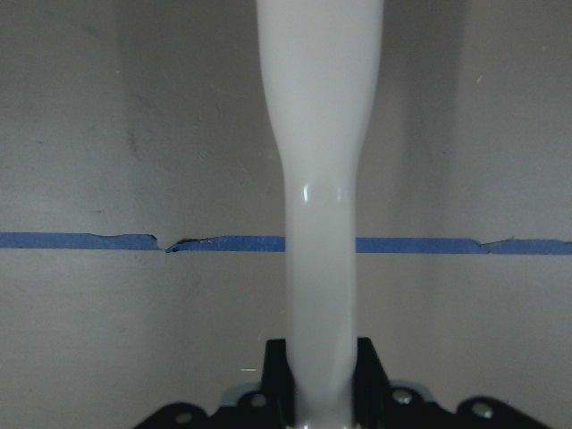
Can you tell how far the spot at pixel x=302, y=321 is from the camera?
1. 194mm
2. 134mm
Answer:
2
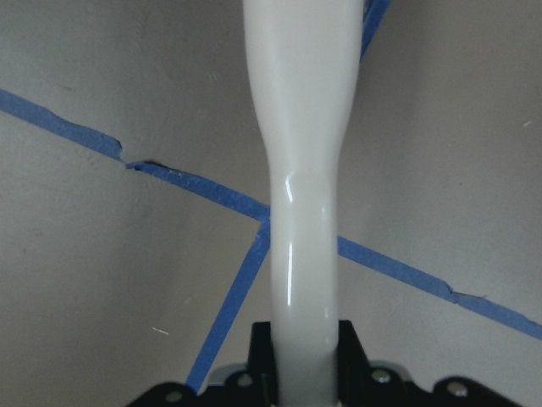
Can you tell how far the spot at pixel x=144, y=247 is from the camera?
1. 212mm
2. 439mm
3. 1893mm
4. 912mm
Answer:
1
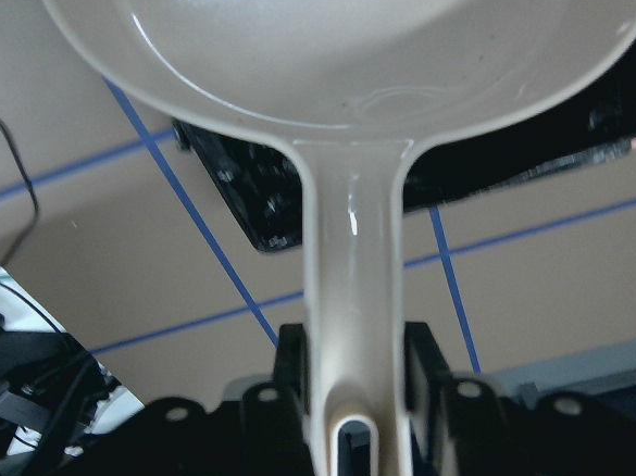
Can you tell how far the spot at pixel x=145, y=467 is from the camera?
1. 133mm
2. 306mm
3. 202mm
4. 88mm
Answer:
4
